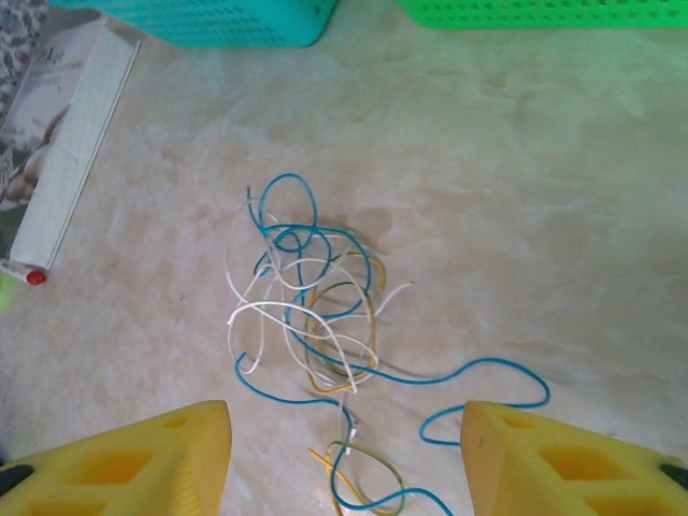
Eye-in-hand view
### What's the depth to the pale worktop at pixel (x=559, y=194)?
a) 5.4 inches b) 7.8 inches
b) 7.8 inches

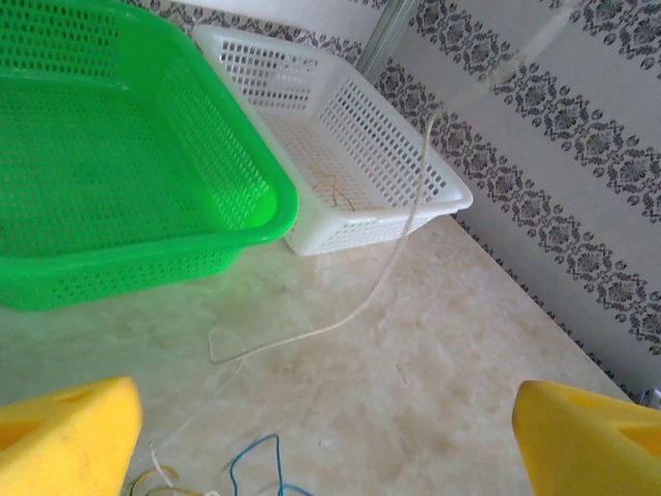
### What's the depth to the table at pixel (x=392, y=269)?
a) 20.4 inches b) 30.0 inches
a) 20.4 inches

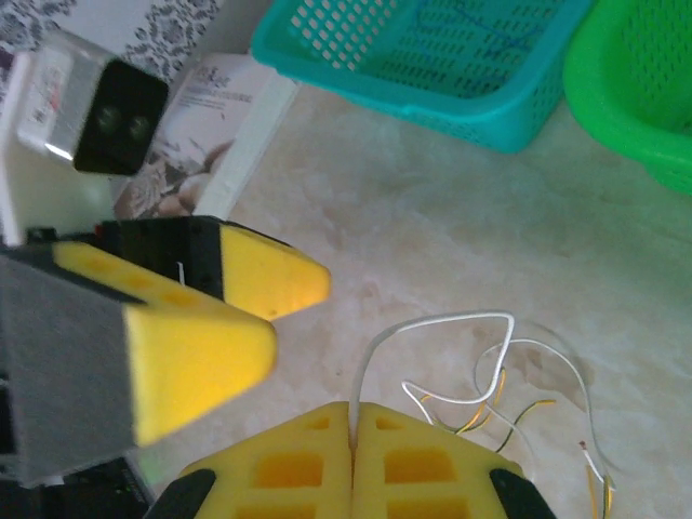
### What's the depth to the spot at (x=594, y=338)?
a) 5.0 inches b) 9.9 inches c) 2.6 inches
b) 9.9 inches

